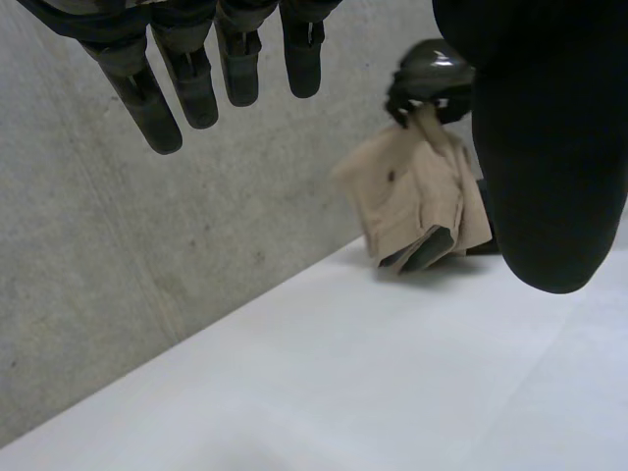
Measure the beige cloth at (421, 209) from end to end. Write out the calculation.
Physical size ≈ 20.2 cm
Edges: (384, 129), (442, 255)
Size in the image = √((442 - 384)² + (255 - 129)²) = 139 px
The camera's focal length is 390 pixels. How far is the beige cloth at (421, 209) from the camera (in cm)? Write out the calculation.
Depth = focal length · physical size / size in the image = 390 · 20.2 / 139 = 56.7 cm
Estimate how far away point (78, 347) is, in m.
0.59
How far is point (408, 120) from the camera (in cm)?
54.7
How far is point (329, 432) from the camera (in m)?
0.34
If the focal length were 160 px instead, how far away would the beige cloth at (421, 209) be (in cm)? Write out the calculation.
Depth = focal length · physical size / size in the image = 160 · 20.2 / 139 = 23.3 cm
